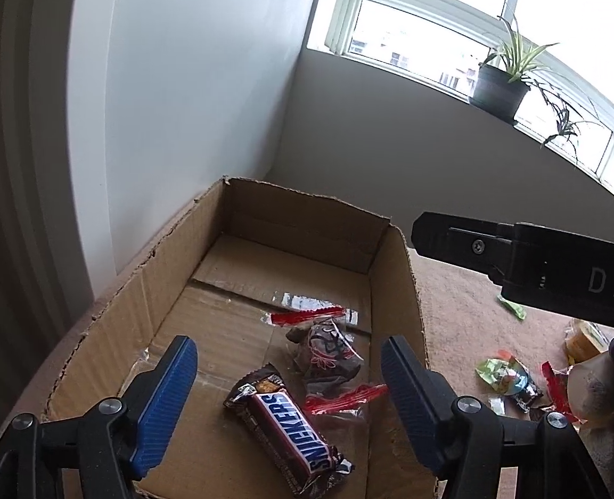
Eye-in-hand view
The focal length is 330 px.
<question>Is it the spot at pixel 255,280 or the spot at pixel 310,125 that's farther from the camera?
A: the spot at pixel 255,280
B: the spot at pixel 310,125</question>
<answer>B: the spot at pixel 310,125</answer>
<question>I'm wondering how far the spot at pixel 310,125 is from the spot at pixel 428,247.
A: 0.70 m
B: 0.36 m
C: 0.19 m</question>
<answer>A: 0.70 m</answer>
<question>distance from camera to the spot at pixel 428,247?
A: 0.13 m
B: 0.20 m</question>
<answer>A: 0.13 m</answer>
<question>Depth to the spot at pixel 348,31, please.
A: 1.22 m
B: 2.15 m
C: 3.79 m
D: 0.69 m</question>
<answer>A: 1.22 m</answer>
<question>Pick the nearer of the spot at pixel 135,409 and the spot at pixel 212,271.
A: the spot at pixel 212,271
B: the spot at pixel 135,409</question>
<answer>B: the spot at pixel 135,409</answer>
